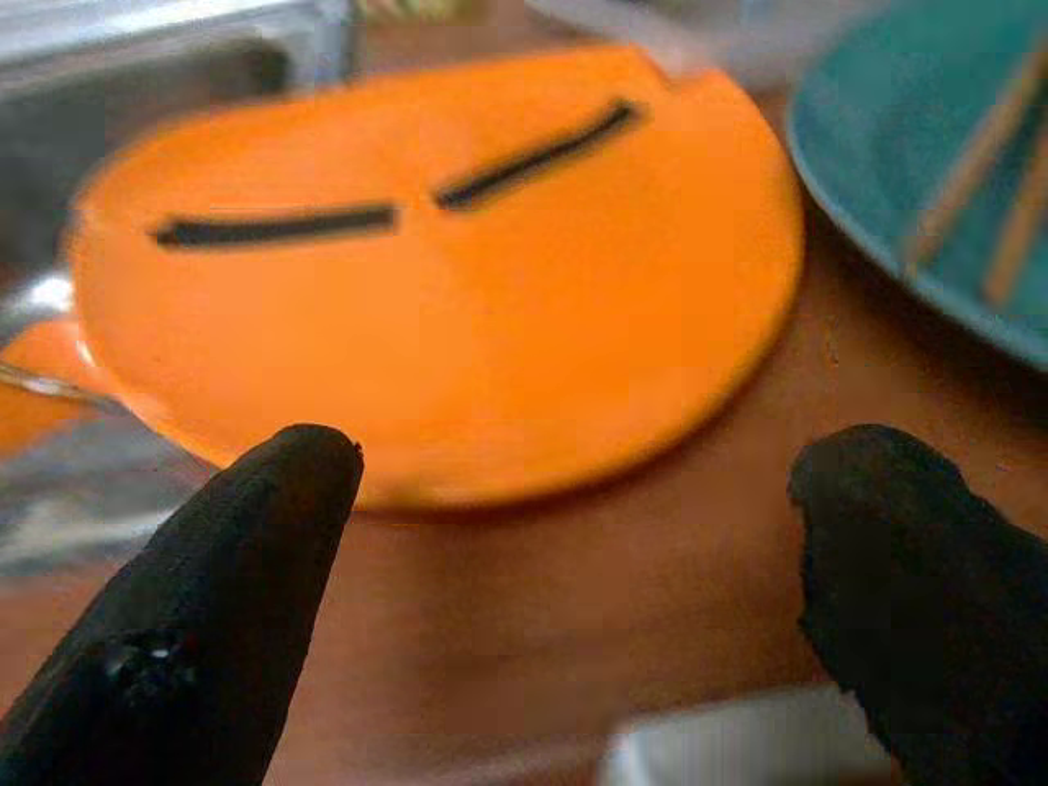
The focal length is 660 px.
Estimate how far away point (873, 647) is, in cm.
7.8
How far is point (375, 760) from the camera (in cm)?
11.5
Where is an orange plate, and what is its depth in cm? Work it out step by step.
Location: (634, 285)
Endpoints: (87, 342), (801, 236)
Span in the image = √((801 − 87)² + (342 − 236)²) = 722 px
Real span ≈ 19.5 cm
Depth = focal length × real span / span in the image = 660 × 19.5 / 722 = 17.8 cm
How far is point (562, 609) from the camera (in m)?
0.13
